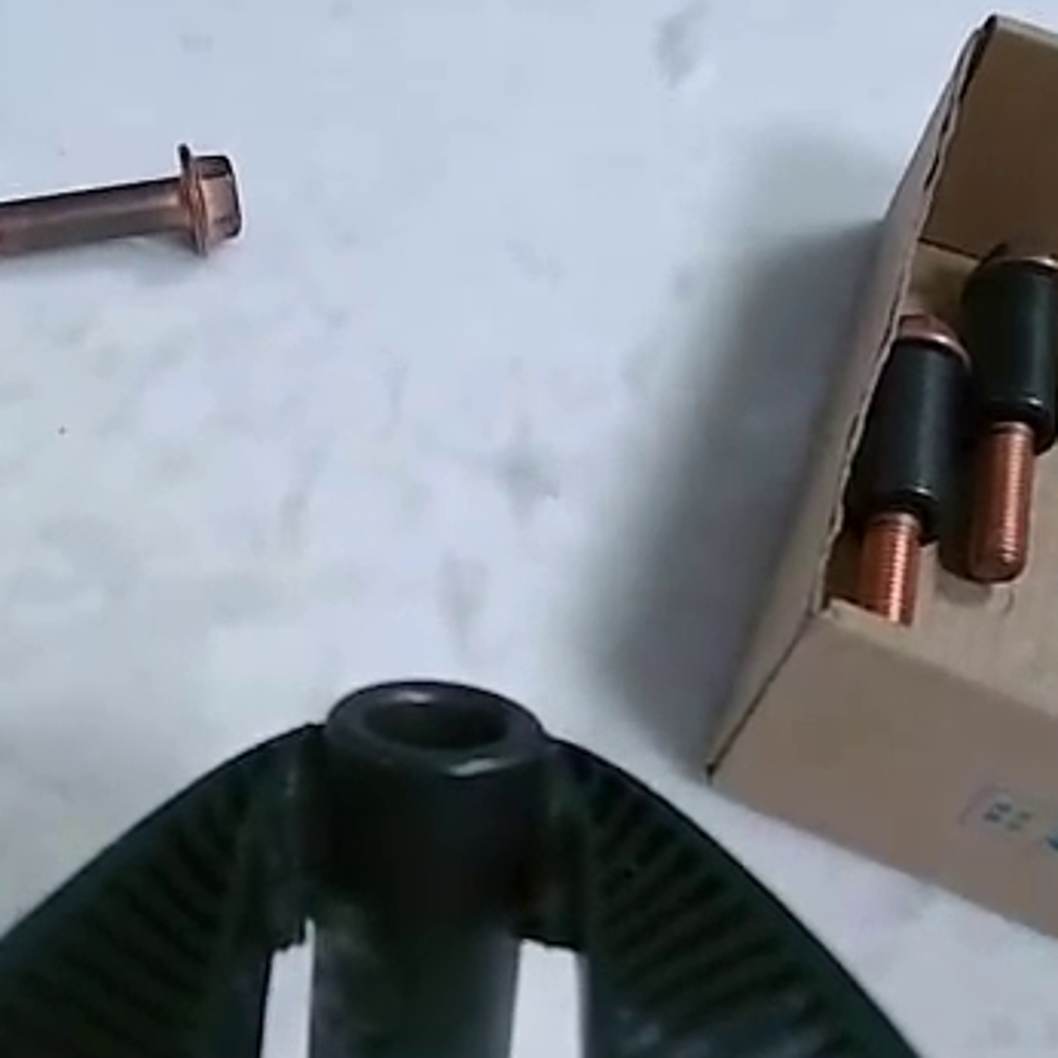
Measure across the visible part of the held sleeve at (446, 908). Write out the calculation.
Physical size ≈ 1.9 cm
Edges: (313, 904), (530, 911)
Size in the image = √((530 - 313)² + (911 - 904)²) = 217 px
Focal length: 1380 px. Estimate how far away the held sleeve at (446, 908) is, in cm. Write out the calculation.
Distance from the camera = focal length × physical size / size in the image = 1380 × 1.9 / 217 = 12.1 cm
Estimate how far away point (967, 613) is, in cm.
22.2
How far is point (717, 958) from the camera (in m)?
0.102
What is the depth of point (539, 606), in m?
0.217
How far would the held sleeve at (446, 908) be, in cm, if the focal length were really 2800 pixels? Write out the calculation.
Distance from the camera = focal length × physical size / size in the image = 2800 × 1.9 / 217 = 24.5 cm
